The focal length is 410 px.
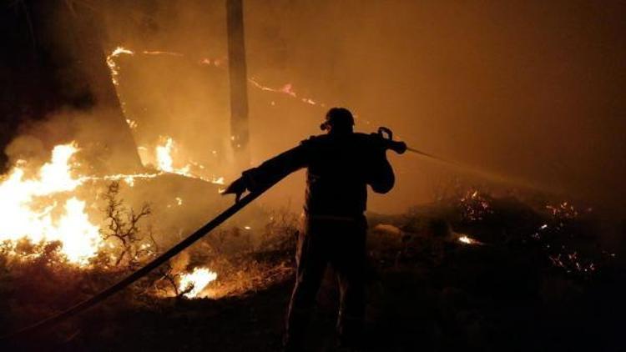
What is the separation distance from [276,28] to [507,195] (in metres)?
12.0

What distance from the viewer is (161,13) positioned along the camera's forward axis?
48.9ft

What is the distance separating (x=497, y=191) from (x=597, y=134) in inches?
150

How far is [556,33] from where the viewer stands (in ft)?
44.8

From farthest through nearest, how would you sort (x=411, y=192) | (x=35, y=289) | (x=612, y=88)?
(x=411, y=192) > (x=612, y=88) > (x=35, y=289)

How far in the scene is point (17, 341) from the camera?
416 cm

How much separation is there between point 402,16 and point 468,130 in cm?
557

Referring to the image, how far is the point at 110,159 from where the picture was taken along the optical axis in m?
9.08

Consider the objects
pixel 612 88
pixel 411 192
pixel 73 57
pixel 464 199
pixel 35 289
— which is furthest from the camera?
pixel 411 192

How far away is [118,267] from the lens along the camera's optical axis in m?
6.34

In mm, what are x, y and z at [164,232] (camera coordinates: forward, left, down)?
(8570, 3101, 1179)

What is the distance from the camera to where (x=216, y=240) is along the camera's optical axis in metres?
8.14

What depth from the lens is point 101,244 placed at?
7238mm

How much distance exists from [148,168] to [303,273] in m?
7.26

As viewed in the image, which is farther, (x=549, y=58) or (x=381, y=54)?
(x=381, y=54)

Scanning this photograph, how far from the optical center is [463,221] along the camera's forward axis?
8.82m

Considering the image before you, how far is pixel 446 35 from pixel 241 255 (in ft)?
43.5

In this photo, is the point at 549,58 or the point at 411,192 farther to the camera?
the point at 411,192

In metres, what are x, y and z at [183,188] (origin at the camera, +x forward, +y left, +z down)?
(9.58, 3.04, 0.30)

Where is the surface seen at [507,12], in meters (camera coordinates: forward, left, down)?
(14.47, -6.89, -5.77)

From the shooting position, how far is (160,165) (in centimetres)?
1327

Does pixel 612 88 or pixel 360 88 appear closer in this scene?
pixel 612 88

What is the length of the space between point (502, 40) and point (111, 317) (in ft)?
49.5
